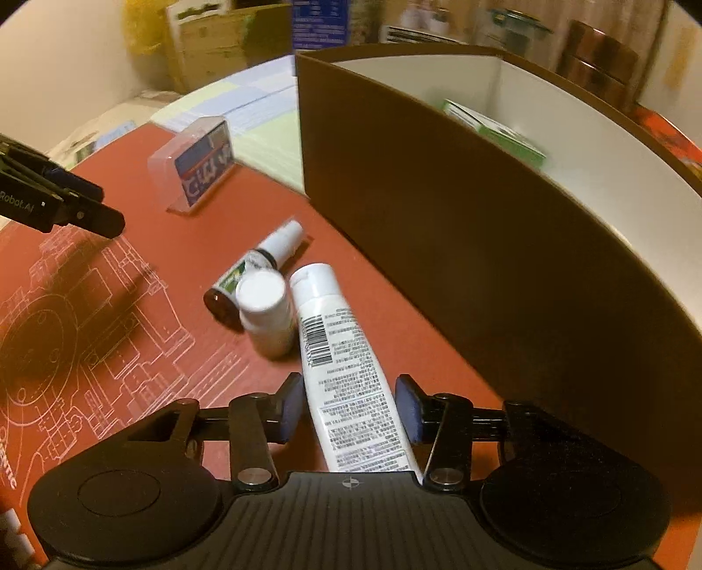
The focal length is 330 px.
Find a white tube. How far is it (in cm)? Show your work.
Location: (346, 364)
Edges: (306, 394), (380, 366)
Span in pixels = √((380 − 306)² + (394 − 366)²) = 79 px
True span ≈ 3.2 cm
Distance from the camera = focal length × true span ÷ span in pixels = 330 × 3.2 ÷ 79 = 13.4 cm
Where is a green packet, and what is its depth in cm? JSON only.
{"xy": [496, 127], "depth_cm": 23.4}
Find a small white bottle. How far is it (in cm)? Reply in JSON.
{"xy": [265, 309], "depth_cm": 14.4}
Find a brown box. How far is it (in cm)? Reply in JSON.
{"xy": [438, 219], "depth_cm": 14.1}
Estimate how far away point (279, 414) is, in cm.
9.3
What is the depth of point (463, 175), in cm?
11.5
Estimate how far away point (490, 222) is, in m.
0.117
